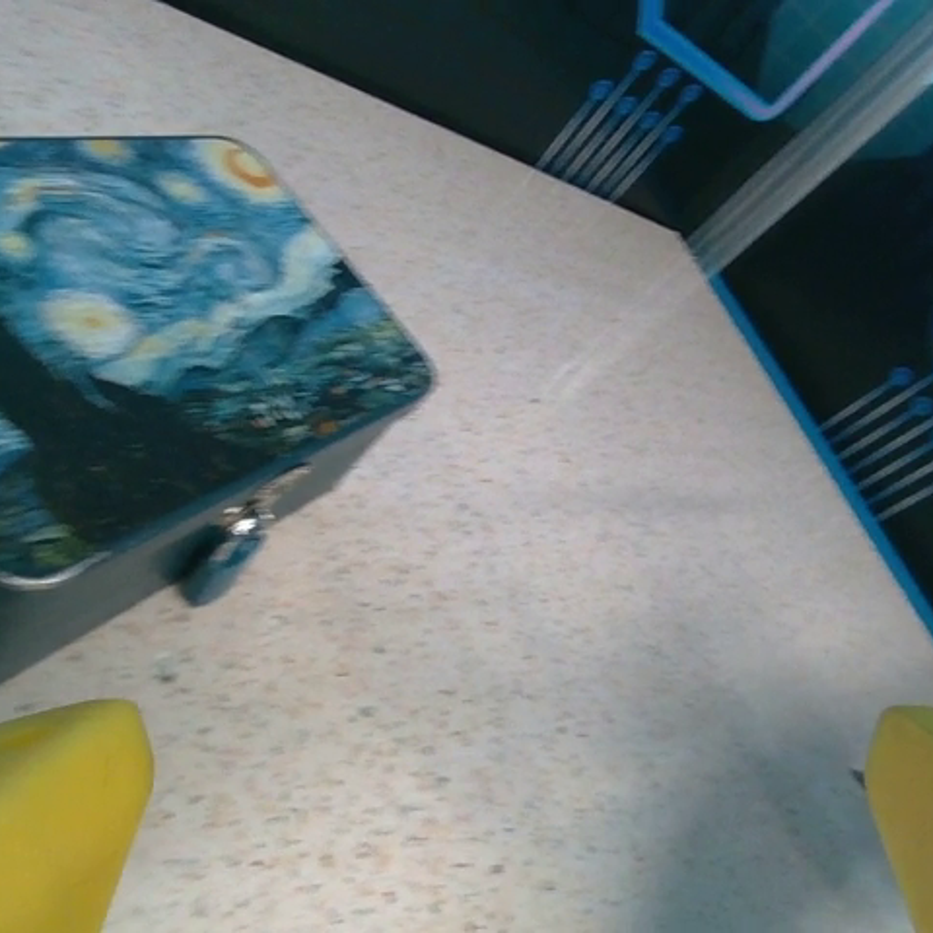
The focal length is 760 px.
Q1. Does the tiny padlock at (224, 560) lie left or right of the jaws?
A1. left

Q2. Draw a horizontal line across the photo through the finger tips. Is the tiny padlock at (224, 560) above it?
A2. yes

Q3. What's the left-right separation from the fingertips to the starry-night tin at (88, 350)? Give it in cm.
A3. 11.1 centimetres left

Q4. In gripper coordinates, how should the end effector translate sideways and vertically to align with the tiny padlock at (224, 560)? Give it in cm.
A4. 9.2 centimetres left, 6.6 centimetres down

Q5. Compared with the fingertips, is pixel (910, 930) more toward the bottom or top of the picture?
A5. bottom

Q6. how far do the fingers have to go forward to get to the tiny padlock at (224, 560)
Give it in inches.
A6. 5.3 inches

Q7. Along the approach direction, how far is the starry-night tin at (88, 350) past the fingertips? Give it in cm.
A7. 12.2 centimetres

